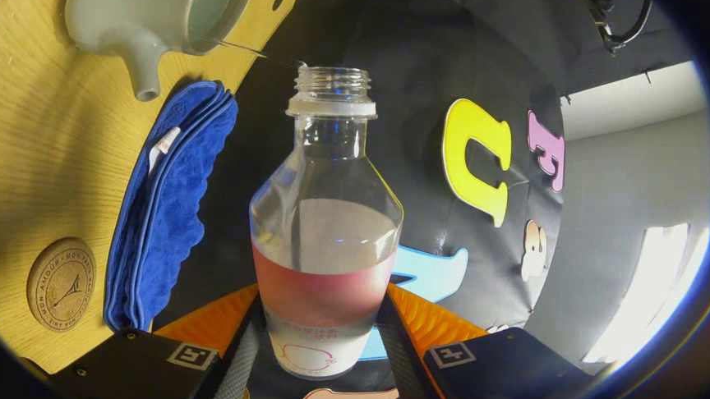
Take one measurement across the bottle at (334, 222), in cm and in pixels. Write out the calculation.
Physical span ≈ 5.2 cm
Edge pixels: (250, 222), (401, 222)
Apparent span = 401 - 250 = 151 px
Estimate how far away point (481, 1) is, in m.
0.447
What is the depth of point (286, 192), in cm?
8.4
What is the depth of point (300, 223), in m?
0.079
